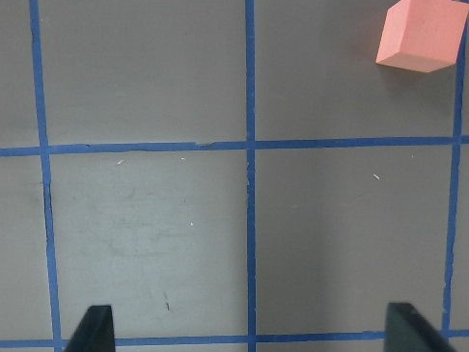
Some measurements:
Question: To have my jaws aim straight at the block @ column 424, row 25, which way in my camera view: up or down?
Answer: up

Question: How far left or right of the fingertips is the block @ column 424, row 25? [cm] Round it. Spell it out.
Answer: nineteen centimetres to the right

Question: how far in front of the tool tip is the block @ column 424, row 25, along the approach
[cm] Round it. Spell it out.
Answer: thirty-three centimetres

